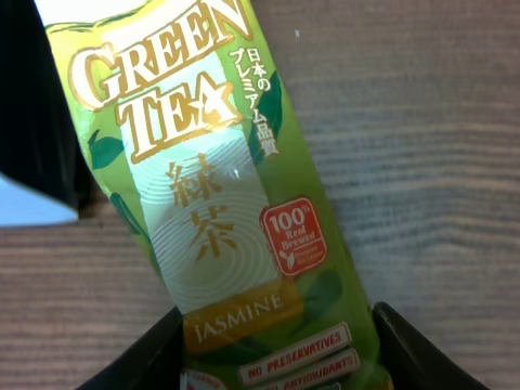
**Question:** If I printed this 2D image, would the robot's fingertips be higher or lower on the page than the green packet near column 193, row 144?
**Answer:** lower

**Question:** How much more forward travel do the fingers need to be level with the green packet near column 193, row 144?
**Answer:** 0.8 centimeters

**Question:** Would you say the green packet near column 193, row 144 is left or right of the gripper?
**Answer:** left

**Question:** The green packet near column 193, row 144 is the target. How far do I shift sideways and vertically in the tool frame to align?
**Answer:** 2.1 centimeters left, 4.7 centimeters up

